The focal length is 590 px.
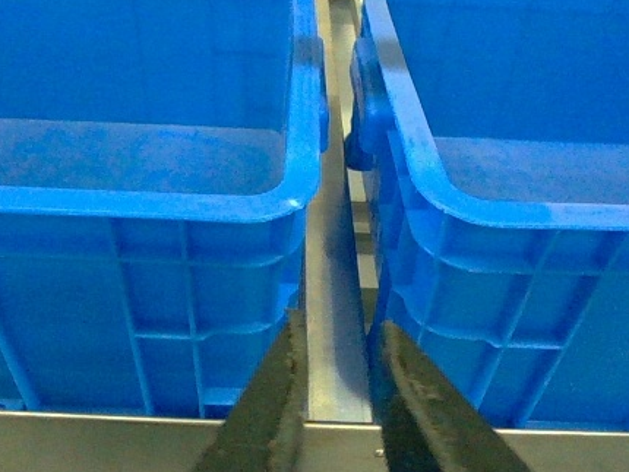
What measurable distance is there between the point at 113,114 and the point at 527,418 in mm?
423

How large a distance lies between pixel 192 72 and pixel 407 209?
31.3cm

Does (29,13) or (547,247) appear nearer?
(547,247)

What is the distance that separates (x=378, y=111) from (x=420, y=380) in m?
0.243

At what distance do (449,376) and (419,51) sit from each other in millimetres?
303

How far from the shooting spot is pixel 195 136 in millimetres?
531

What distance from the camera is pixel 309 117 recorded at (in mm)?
274

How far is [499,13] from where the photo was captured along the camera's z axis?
48.0cm

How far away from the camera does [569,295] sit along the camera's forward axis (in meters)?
0.257

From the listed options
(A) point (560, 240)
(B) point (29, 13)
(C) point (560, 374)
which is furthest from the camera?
(B) point (29, 13)

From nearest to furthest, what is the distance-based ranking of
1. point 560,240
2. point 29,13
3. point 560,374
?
1. point 560,240
2. point 560,374
3. point 29,13

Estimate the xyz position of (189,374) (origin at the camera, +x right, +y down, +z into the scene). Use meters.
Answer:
(-0.062, 0.068, 0.291)

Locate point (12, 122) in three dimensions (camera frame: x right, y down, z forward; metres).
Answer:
(-0.284, -0.107, 0.532)

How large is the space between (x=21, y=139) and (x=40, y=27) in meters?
0.104

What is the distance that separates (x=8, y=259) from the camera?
0.774ft

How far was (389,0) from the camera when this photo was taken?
46.8cm

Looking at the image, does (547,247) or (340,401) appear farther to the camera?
(340,401)

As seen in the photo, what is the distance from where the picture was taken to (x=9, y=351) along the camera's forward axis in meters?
0.272

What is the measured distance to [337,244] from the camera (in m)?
0.428

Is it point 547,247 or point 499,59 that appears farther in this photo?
point 499,59

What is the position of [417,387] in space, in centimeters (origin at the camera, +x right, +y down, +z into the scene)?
(1.4, 2.1, 8.3)

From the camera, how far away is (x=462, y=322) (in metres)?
0.274

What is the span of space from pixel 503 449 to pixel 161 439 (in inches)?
10.50
